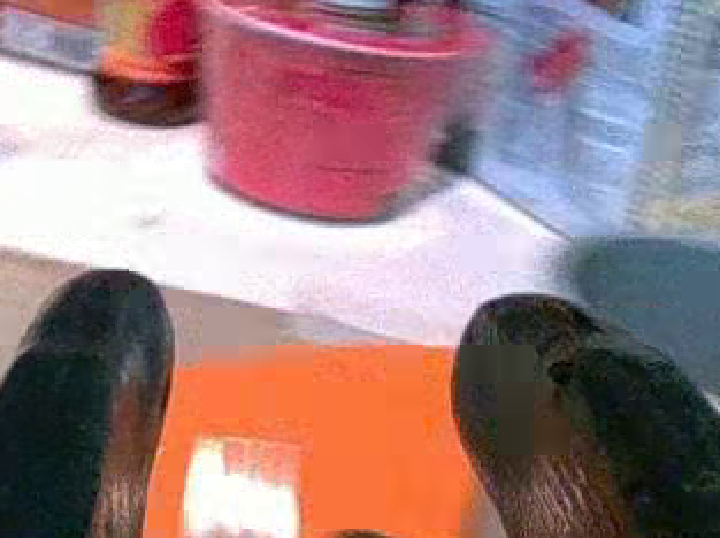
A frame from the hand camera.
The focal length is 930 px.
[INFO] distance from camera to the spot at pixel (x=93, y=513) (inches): 2.4
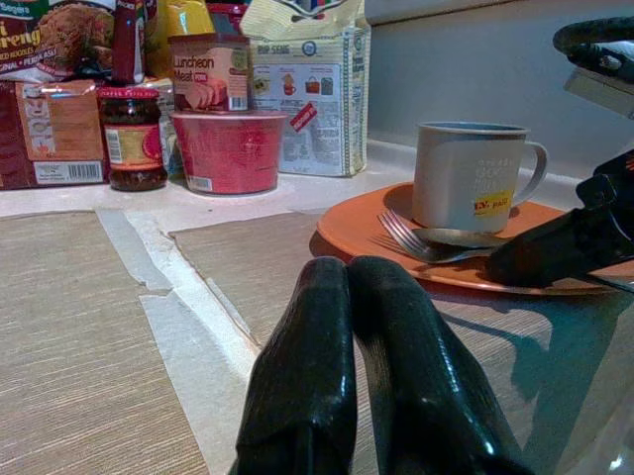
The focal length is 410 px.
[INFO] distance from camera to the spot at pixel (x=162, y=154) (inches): 17.1
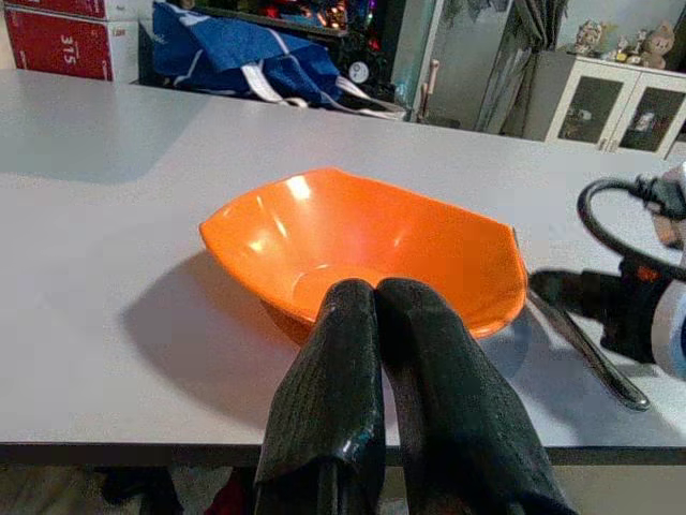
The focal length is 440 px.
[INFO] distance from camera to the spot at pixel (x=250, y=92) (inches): 31.7
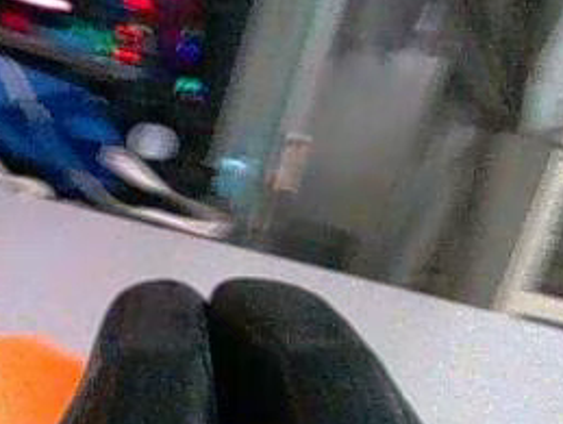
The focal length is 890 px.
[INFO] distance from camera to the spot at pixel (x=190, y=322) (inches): 3.5
